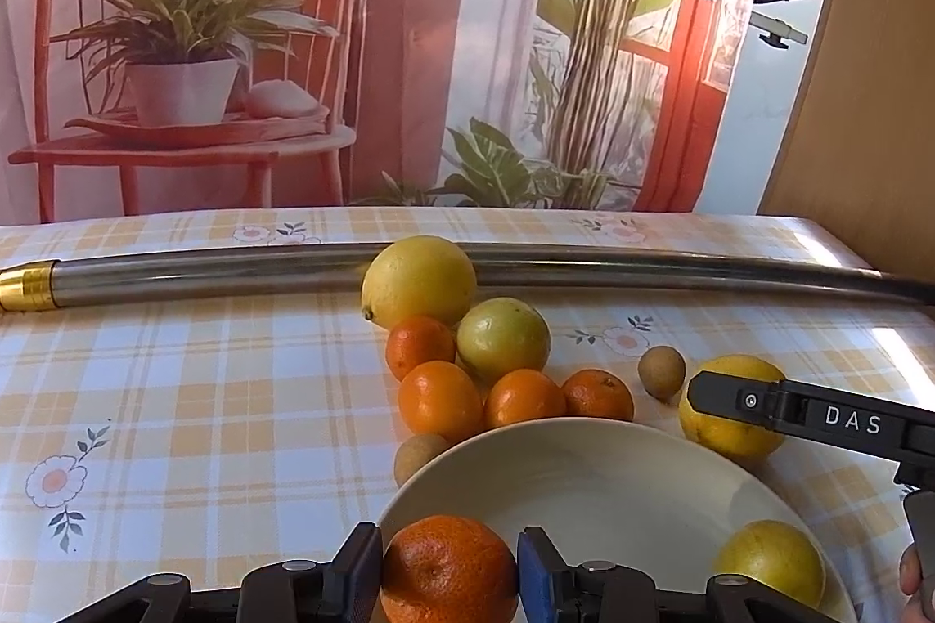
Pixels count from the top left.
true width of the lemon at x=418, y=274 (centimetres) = 5.9
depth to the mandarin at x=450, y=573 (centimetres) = 13.4
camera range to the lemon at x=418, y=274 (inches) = 12.1
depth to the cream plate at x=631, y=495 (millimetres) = 258
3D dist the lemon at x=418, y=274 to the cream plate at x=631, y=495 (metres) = 0.151
